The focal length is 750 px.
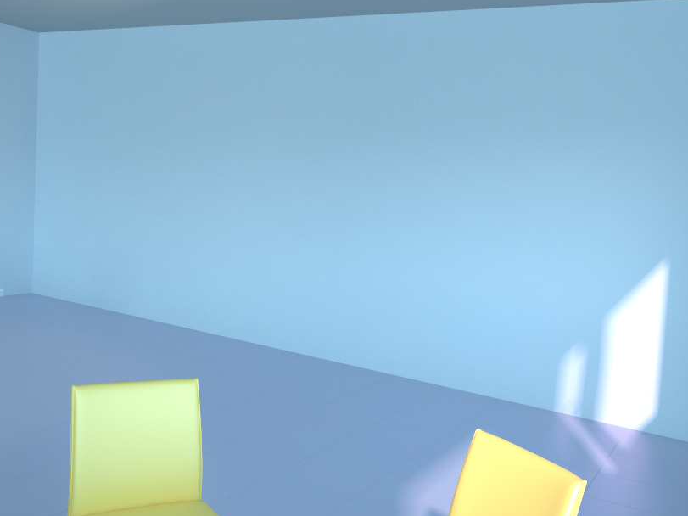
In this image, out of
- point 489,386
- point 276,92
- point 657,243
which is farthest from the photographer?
point 276,92

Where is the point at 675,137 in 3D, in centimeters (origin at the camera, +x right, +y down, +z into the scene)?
(191, -70, 441)

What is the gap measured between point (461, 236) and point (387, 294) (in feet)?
2.20

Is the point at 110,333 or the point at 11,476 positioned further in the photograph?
the point at 110,333

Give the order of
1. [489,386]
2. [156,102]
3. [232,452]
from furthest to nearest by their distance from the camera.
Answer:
[156,102]
[489,386]
[232,452]

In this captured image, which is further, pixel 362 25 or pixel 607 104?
pixel 362 25

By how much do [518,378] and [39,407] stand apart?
2836 millimetres

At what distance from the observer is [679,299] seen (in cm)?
432

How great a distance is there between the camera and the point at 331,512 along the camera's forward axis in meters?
2.93

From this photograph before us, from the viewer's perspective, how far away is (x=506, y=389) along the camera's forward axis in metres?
4.79

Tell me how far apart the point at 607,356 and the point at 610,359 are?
2 centimetres

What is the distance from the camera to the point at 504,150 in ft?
16.0

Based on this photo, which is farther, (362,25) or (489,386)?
(362,25)

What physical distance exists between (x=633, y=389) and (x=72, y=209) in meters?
5.10

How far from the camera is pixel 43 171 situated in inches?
283

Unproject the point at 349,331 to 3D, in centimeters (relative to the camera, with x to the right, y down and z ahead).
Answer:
(4, 53, 541)

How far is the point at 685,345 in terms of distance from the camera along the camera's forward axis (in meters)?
4.28

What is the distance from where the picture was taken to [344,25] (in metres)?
5.54

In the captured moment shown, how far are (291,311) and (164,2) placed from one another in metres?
2.45

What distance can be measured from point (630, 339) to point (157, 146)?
4.05 m

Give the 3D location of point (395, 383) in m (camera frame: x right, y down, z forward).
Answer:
(0.34, 0.84, 5.01)

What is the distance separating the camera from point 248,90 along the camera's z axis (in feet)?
19.4

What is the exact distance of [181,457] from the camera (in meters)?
2.05
